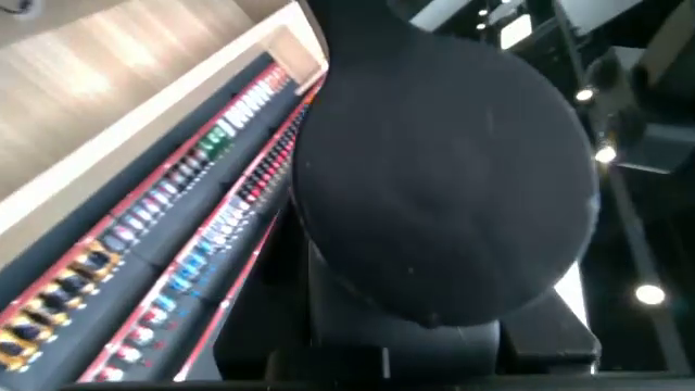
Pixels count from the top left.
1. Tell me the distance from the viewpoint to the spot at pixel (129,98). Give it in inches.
29.6 in.
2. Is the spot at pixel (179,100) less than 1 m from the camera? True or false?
True.
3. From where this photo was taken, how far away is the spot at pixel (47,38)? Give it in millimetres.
681 mm.
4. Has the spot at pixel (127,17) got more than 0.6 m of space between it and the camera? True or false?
True.
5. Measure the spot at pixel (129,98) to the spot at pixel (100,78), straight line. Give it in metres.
0.061 m.
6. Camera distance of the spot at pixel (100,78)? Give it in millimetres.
722 mm.
